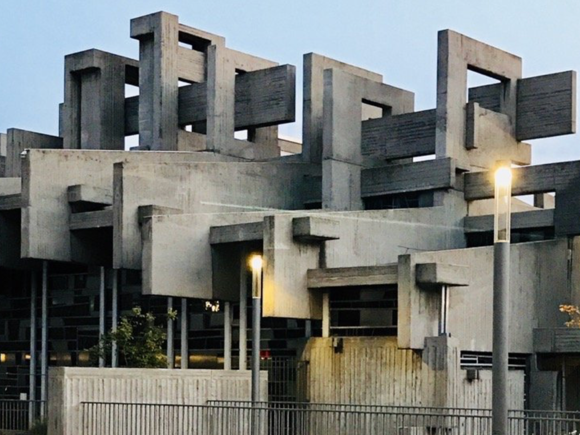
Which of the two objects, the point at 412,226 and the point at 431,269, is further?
the point at 412,226

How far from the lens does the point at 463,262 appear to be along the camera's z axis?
30.0m

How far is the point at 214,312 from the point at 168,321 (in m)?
1.61

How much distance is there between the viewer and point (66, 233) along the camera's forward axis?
1397 inches

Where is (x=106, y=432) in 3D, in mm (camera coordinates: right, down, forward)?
(-4049, 4748, 26508)

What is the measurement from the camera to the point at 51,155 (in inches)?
1385

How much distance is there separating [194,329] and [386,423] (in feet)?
31.8

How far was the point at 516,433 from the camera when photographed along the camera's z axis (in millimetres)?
22790

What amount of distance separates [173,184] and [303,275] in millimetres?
5864

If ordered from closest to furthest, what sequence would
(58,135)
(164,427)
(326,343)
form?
(164,427) → (326,343) → (58,135)

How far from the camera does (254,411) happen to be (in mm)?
25577

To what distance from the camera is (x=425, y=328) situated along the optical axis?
28928 millimetres

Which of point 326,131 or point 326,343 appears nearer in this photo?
point 326,343

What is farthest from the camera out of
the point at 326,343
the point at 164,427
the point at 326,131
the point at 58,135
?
the point at 58,135

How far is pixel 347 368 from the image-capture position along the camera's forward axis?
30847mm

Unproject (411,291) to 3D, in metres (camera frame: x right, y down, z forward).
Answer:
(2.88, 1.75, 28.51)

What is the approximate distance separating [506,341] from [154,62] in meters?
31.6

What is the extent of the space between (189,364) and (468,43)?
13.7 metres

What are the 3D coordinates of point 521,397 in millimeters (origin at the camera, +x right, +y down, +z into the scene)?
(5948, 4620, 30871)

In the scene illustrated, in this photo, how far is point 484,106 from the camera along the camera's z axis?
42.5m

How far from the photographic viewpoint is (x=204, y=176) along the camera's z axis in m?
35.7

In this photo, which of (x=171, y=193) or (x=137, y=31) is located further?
(x=137, y=31)

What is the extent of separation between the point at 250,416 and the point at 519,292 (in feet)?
30.5
